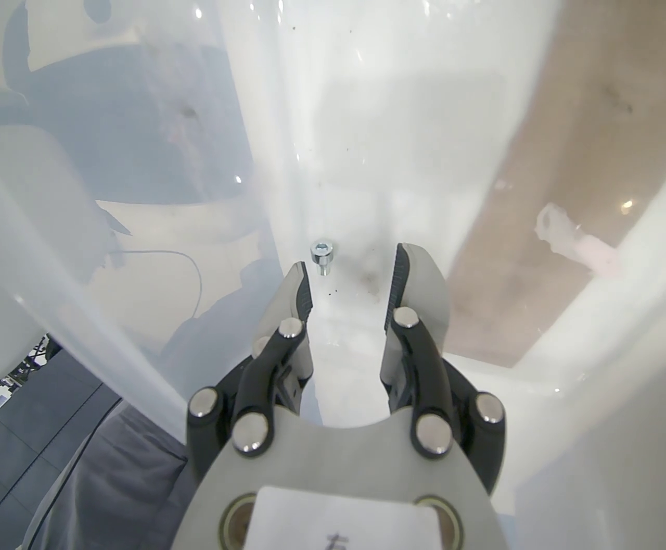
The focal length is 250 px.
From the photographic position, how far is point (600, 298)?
118 mm

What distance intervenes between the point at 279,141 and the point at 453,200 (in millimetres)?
80

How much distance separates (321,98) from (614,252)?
139 millimetres

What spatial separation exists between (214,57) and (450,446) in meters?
0.147

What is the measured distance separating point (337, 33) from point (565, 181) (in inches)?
3.92

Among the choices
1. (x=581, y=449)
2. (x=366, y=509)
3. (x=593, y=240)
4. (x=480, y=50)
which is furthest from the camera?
(x=581, y=449)

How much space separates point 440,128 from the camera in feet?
0.305

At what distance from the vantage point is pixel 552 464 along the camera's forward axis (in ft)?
0.769

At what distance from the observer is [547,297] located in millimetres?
126

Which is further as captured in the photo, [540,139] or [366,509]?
[540,139]

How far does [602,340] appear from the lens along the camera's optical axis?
5.25 inches

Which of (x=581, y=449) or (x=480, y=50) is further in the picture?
(x=581, y=449)

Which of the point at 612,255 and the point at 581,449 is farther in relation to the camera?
the point at 581,449

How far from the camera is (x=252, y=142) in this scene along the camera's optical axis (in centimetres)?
11.0

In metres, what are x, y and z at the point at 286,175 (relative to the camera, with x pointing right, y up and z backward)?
(-0.027, 0.041, -0.118)

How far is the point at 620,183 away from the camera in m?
0.088

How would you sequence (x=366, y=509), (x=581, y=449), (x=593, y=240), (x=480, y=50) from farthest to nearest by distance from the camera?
(x=581, y=449)
(x=593, y=240)
(x=480, y=50)
(x=366, y=509)

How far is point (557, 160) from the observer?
90mm

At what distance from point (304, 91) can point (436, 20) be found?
0.162 ft

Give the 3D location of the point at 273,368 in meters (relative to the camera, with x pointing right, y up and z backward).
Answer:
(-0.021, -0.031, -0.072)

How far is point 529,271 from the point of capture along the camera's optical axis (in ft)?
0.390

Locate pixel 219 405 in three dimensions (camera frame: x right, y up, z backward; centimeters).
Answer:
(-3.5, -4.0, -6.6)

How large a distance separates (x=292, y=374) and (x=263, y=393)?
0.59 inches
